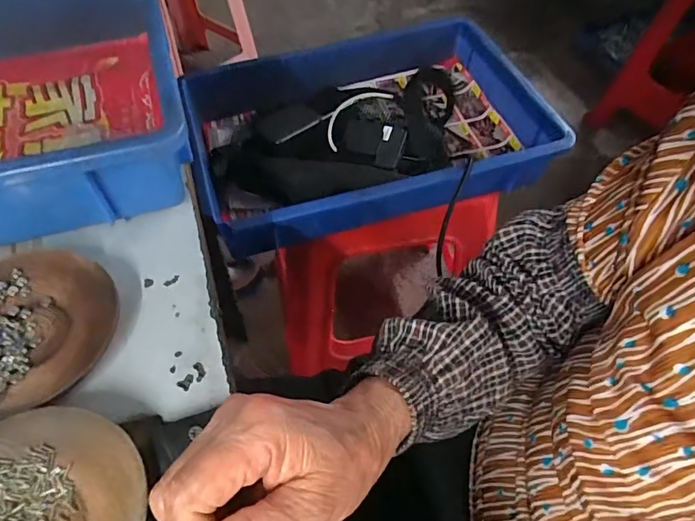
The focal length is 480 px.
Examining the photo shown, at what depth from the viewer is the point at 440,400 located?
277mm

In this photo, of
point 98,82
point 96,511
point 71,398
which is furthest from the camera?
point 98,82

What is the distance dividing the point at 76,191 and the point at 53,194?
0.014 metres

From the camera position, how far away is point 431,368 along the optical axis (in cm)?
28.0

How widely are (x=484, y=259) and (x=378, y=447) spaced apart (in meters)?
0.181

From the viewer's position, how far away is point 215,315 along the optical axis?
316 mm

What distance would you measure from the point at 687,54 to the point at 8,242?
1.415 meters

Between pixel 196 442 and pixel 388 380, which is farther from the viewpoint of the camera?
pixel 388 380

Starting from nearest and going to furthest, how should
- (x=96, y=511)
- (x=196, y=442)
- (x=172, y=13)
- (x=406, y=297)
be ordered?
(x=196, y=442) → (x=96, y=511) → (x=406, y=297) → (x=172, y=13)

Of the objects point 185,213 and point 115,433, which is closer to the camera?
point 115,433

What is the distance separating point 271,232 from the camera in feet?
1.688

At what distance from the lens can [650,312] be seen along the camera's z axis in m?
0.226

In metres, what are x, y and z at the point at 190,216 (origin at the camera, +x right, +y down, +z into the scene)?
(-0.122, -0.034, 0.365)

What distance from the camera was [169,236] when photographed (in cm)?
35.6

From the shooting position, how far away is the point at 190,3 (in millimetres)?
1601

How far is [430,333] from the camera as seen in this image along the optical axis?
0.961ft

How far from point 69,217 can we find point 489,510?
0.367 meters

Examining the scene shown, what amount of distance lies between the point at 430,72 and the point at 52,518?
0.682m

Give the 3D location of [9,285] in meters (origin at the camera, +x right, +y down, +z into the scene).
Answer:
(-0.228, 0.017, 0.313)

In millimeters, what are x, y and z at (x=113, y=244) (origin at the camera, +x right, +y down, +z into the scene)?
(-175, -12, 351)

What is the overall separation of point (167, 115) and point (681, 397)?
33.4cm

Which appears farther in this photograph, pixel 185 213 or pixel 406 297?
pixel 406 297

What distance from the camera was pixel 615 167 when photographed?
29.4cm
